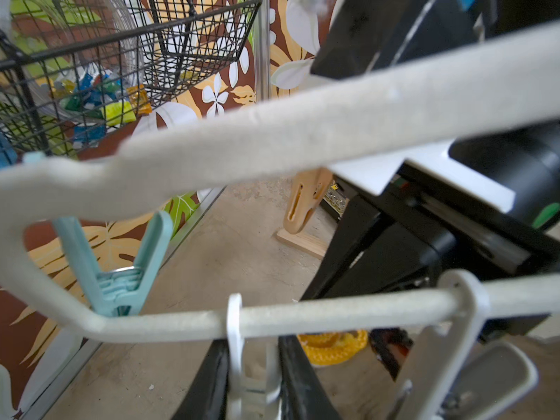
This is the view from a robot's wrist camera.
The white clip located at x=234, y=327 — depth?
A. 0.034m
B. 0.073m
B
In this picture, how far from the camera is the spot at x=526, y=266?
A. 0.097m
B. 0.700m
C. 0.363m
D. 0.188m
A
Say which is nearer to the lens: the spot at x=229, y=396 or the spot at x=246, y=252.
A. the spot at x=246, y=252
B. the spot at x=229, y=396
B
